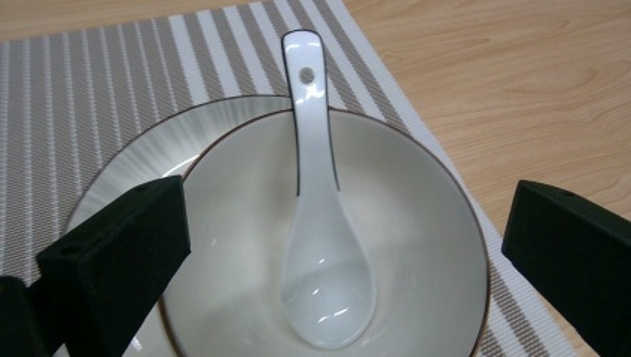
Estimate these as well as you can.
Which is more close to camera, the striped mat at (97,82) or the bowl at (417,194)?
I'd say the bowl.
How far are the bowl at (417,194) and the striped mat at (97,82) from each other?
approx 22.8 centimetres
Who's closer to the camera, the point at (369,246) or the ribbed plate at (142,162)?
I'd say the point at (369,246).
Given 20 centimetres, is the white spoon at (320,223) nearer the camera than that?
Yes.
What's the range from the camera to the point at (471,234)?
Looks like 12.1 centimetres.
what is distance of the point at (125,76) to the camera
It's 23.1 centimetres away.
